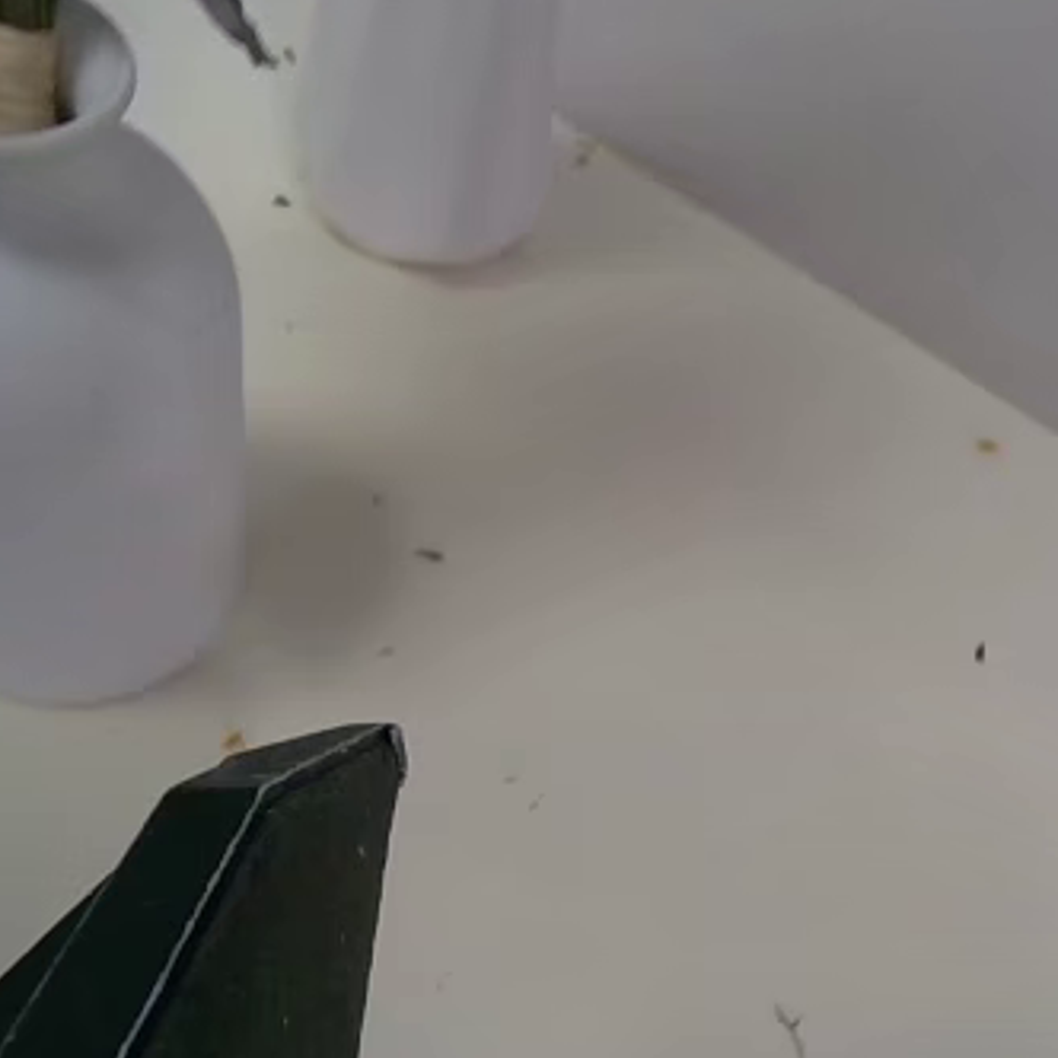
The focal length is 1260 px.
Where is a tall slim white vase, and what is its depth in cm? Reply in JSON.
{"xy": [431, 52], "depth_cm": 35.2}
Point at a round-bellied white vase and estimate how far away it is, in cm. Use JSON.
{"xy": [7, 313], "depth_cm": 20.6}
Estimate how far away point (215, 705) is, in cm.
29.1
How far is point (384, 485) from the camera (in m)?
0.344
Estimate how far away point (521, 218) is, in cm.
40.5
